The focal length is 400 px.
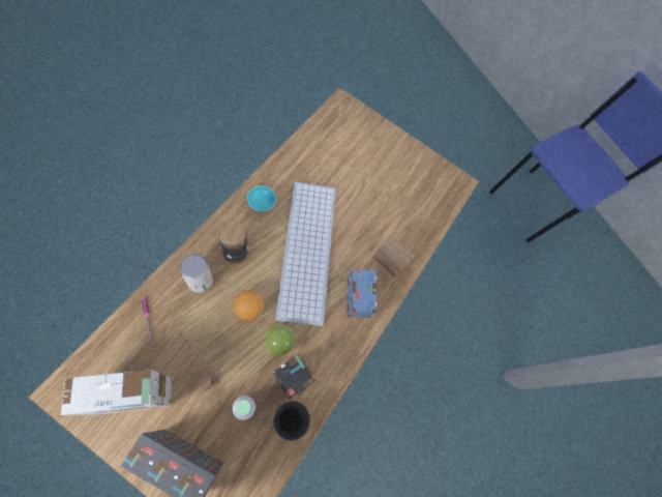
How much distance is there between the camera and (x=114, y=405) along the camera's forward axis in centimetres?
75.6

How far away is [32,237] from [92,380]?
1604mm

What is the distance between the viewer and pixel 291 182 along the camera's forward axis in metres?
1.237

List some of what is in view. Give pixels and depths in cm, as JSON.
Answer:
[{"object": "cup", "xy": [292, 420], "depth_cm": 97.6}, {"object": "box", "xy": [361, 293], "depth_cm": 106.0}, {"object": "block", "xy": [393, 256], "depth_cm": 111.7}]

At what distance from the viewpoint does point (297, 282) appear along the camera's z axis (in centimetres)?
110.2

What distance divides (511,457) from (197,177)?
7.232 feet

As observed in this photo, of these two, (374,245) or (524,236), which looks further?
(524,236)

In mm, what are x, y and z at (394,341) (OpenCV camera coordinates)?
(334, 486, 2076)

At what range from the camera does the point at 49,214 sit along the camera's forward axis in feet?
6.630

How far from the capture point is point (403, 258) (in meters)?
1.121

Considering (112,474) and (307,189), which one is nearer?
(307,189)

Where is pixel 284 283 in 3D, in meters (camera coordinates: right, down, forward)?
(-0.127, 0.096, 1.095)

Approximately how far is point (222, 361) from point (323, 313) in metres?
0.287

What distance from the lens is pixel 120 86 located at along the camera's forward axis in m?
2.388

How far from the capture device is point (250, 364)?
3.320 feet

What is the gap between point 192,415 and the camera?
0.947 metres

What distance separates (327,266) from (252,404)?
420 mm

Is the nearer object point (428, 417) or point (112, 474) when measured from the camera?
point (112, 474)
